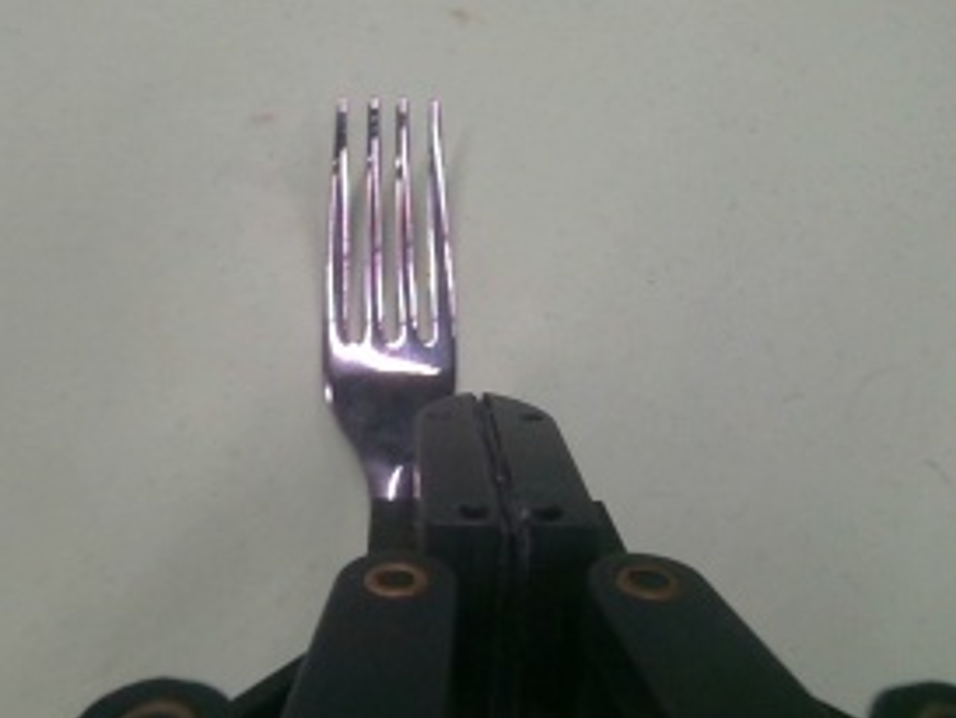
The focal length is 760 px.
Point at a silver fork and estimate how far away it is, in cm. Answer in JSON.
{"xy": [390, 355], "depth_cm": 14.1}
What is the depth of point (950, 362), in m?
0.146
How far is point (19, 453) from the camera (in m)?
0.134
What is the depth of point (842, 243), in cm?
15.2
